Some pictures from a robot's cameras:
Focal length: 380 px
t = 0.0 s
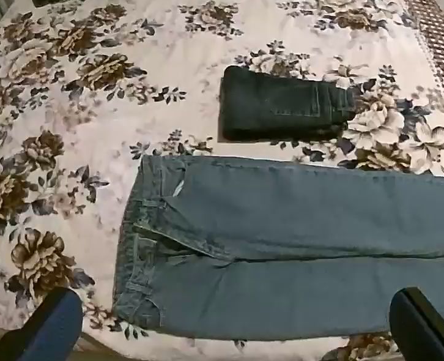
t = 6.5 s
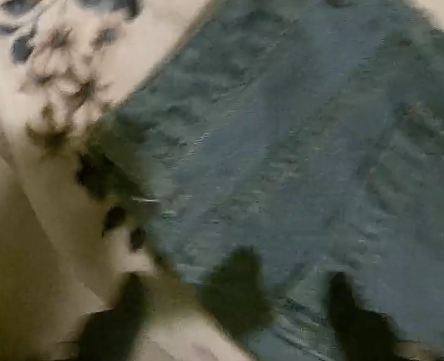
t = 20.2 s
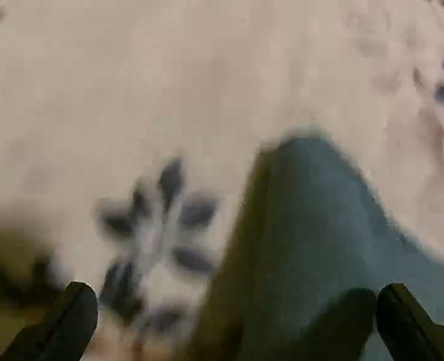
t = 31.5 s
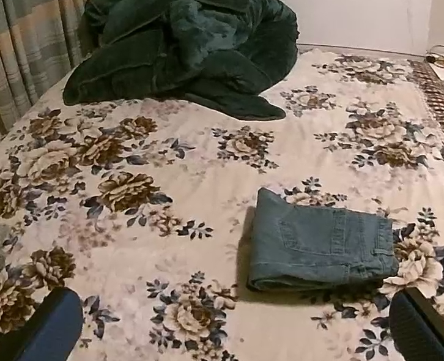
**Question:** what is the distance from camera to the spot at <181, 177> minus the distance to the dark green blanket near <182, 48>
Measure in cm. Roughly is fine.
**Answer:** -22 cm

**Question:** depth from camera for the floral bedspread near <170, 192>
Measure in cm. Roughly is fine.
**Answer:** 97 cm

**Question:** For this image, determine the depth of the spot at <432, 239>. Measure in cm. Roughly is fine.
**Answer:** 80 cm

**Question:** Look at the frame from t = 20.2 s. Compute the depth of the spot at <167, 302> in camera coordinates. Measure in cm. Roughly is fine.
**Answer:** 15 cm

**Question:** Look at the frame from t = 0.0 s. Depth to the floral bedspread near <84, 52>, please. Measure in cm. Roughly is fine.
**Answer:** 104 cm

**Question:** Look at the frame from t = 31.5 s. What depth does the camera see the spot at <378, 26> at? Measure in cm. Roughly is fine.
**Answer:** 167 cm

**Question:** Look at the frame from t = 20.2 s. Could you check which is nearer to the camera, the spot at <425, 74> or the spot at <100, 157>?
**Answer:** the spot at <100, 157>

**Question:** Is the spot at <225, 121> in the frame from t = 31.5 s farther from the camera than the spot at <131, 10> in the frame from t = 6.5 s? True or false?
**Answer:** true

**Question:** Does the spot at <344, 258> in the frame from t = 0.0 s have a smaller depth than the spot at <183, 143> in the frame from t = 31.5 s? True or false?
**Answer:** true

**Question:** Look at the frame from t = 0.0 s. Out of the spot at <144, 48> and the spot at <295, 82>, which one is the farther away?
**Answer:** the spot at <144, 48>

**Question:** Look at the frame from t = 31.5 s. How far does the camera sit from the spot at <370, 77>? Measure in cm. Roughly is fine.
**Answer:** 147 cm

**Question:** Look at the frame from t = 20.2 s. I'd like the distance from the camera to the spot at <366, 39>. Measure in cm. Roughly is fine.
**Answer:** 17 cm

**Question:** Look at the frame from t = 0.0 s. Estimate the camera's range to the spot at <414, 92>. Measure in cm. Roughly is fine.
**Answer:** 88 cm

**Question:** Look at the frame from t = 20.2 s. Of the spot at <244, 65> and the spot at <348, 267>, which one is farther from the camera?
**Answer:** the spot at <244, 65>

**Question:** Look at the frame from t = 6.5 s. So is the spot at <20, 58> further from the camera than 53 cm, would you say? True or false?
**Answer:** false

